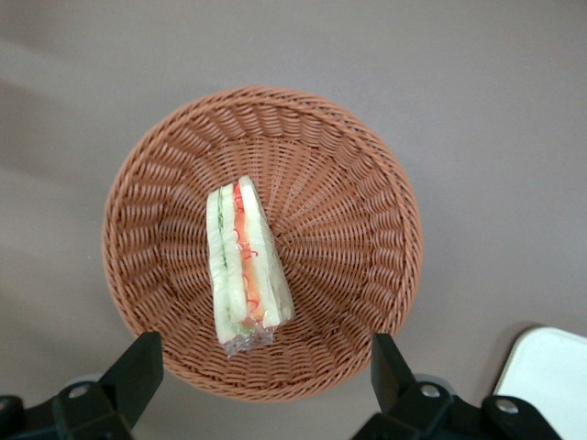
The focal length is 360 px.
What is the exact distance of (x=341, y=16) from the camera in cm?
34.9

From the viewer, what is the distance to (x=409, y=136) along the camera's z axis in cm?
36.2

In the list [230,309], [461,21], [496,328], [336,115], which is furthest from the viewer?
[496,328]

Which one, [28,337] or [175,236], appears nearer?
[175,236]

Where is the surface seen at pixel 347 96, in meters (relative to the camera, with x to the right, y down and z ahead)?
(0.052, -0.130, 0.359)

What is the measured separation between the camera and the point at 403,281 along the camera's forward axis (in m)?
0.321

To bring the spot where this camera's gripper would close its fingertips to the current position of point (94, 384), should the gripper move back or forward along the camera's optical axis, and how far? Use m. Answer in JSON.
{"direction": "back", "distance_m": 0.055}

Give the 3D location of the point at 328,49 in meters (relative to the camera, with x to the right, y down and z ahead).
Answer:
(0.033, -0.175, 0.353)

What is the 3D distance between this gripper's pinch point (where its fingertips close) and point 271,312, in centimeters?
10.1

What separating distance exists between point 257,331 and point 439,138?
26.2cm

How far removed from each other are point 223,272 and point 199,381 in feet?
0.433

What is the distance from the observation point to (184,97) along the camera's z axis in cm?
36.1

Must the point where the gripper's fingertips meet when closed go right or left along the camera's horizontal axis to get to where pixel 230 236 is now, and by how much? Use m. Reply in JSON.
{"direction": "left", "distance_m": 0.043}

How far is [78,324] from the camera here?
0.393m

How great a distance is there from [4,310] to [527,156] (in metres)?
0.586

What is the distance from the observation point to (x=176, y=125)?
12.15 inches

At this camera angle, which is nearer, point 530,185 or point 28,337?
point 530,185

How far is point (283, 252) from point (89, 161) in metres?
0.225

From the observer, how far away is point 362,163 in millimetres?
326

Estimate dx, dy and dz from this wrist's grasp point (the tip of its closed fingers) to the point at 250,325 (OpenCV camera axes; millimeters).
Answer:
(-21, 21, 96)

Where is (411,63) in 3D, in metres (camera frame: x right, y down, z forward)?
(0.115, -0.161, 0.354)

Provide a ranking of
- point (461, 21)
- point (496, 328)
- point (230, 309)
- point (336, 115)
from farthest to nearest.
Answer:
1. point (496, 328)
2. point (461, 21)
3. point (336, 115)
4. point (230, 309)

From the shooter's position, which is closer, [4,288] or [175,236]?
[175,236]

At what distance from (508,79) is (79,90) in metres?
0.435

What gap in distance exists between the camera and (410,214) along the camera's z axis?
1.029 feet

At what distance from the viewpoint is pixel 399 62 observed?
13.94 inches

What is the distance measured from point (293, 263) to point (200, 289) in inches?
4.03
